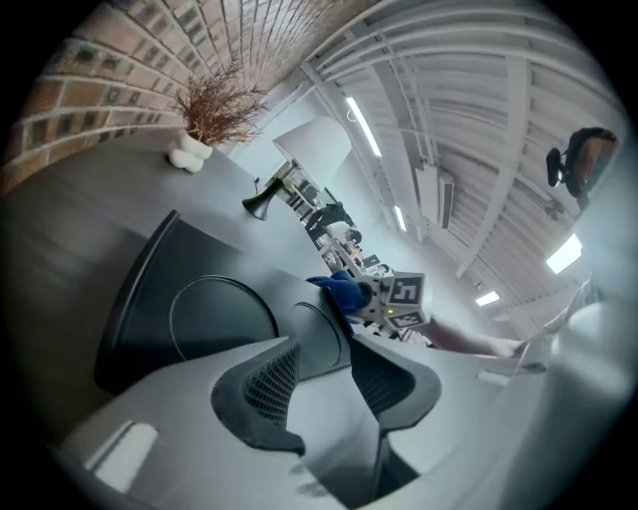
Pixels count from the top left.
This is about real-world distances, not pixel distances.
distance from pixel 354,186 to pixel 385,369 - 15.0 feet
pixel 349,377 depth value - 0.9 feet
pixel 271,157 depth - 9.5 feet
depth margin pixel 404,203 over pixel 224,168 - 10.6 feet
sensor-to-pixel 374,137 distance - 7.1 feet
